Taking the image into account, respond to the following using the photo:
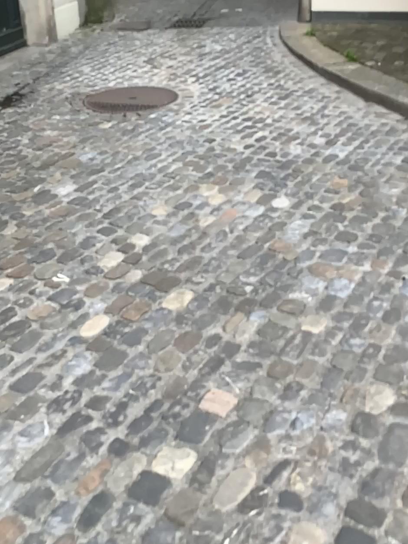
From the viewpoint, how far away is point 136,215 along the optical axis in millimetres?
3277

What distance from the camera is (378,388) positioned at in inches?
84.4

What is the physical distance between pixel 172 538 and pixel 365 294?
128cm

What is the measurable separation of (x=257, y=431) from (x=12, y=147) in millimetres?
2895

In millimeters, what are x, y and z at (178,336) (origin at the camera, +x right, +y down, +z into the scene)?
(-87, 225, 2424)

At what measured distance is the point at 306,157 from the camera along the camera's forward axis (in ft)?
12.7

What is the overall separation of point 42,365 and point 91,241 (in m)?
0.88

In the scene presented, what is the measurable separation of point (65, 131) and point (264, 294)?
238 cm

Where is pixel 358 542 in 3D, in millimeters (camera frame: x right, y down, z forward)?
(369, 641, 1686)

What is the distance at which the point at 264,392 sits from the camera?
2.16 metres

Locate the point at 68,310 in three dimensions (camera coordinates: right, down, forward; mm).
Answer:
(-510, 143, 2588)

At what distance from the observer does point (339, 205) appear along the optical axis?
3.31 metres

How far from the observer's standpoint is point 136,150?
4059 millimetres

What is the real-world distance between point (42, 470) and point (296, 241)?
5.04 feet

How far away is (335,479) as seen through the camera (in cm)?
185

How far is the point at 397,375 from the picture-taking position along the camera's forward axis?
7.19 ft

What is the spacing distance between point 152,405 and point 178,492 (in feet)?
1.15

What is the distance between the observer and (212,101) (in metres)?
4.79
